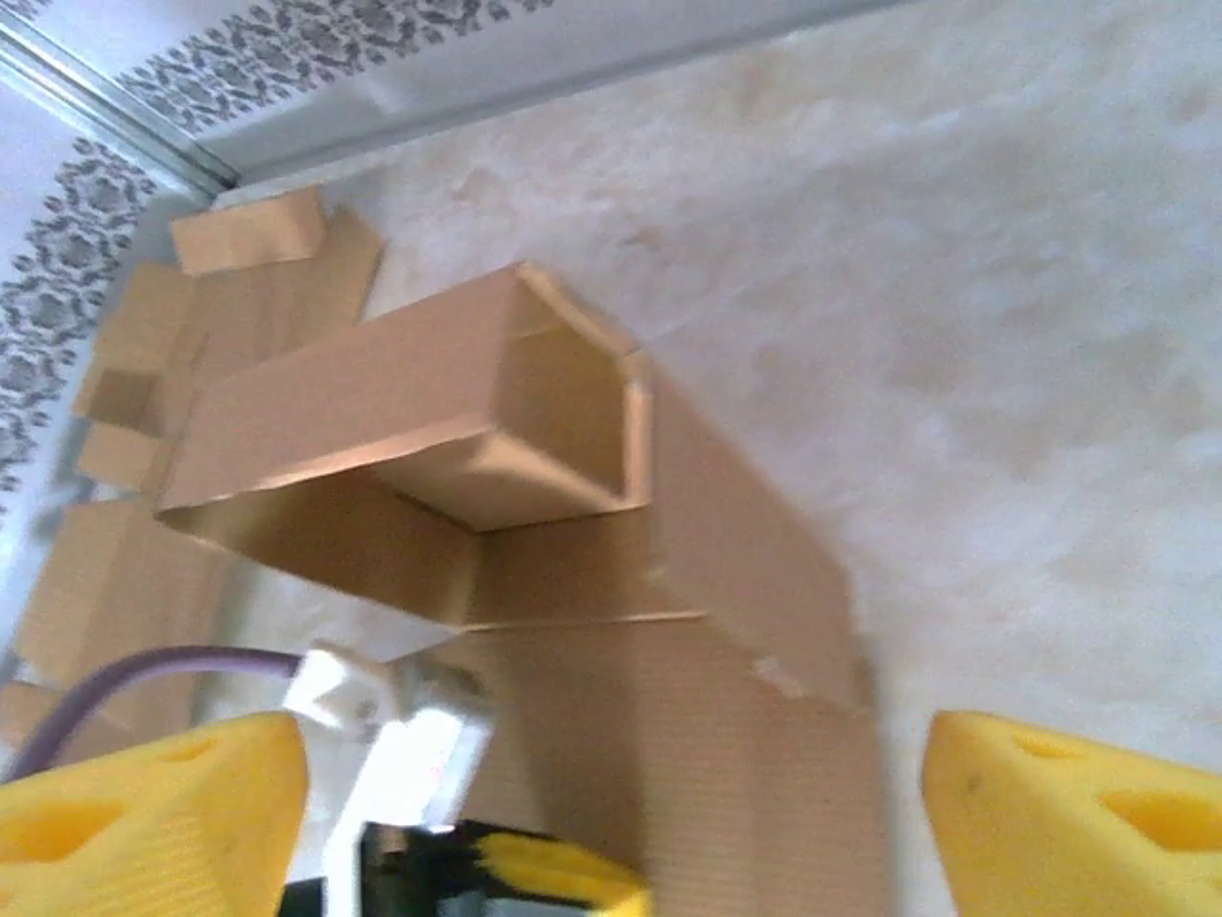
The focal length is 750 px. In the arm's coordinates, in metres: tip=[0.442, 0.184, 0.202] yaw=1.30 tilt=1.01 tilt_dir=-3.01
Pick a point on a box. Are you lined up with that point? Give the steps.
Box: at (478, 463)
Where the gripper would land if lowered straight down: (929, 791)
Gap right in the picture ≈ -0.126 m
Gap up in the picture ≈ 0.116 m
Picture right, in the arm's axes = (cos(yaw), sin(yaw)) = (cos(1.30), sin(1.30)) = (0.267, 0.964)
Picture up, in the arm's axes = (-sin(yaw), cos(yaw)) = (-0.964, 0.267)
Move = gap right * picture right + gap up * picture up = -0.126 * (0.267, 0.964) + 0.116 * (-0.964, 0.267) = (-0.145, -0.090) m
New position = tip + move = (0.442, 0.184) + (-0.145, -0.090) = (0.297, 0.094) m
Distance to move = sqrt((-0.145)^2 + (-0.090)^2) = 0.171 m
Lined up (within 0.02 m)? 0.171 >= 0.02, so no
